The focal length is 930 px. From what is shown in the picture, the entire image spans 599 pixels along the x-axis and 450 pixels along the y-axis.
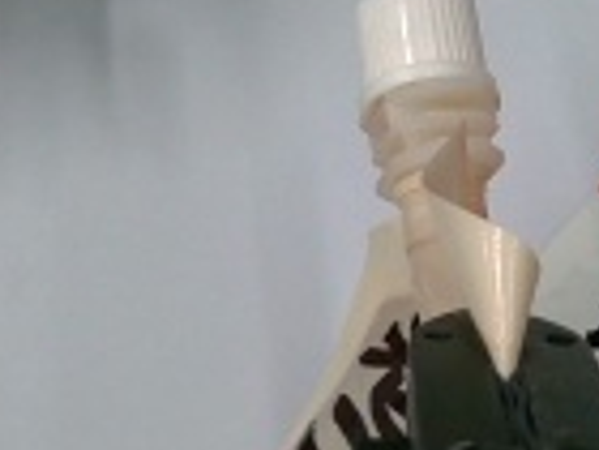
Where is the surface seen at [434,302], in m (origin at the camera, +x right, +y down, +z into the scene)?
(0.017, 0.010, 0.118)

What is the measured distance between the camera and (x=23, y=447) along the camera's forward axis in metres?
0.242

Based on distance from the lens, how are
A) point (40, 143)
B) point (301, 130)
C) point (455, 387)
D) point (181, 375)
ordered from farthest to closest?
1. point (40, 143)
2. point (301, 130)
3. point (181, 375)
4. point (455, 387)

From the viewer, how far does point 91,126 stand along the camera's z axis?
292mm

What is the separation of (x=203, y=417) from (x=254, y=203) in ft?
0.203

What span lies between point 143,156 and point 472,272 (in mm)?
187

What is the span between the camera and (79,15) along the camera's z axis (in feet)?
1.043

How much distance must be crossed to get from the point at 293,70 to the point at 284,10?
0.024m

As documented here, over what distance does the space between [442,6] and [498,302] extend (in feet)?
0.142

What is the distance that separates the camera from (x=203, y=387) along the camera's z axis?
23.7 cm

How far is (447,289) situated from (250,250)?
0.463 ft

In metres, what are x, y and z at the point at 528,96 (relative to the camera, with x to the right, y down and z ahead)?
(0.063, -0.035, 0.254)

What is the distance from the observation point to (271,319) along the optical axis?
241mm

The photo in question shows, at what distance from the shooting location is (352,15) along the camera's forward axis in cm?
28.6

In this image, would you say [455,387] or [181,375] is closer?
[455,387]

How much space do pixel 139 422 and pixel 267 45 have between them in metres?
0.120

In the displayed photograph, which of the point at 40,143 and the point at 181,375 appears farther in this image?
the point at 40,143

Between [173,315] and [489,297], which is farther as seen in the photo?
[173,315]

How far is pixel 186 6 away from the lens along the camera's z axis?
0.307 m

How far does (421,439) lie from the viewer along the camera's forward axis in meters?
0.079

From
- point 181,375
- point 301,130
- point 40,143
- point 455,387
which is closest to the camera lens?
point 455,387

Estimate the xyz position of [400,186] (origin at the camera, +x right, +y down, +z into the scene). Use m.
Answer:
(0.013, -0.005, 0.121)

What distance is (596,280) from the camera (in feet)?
0.701
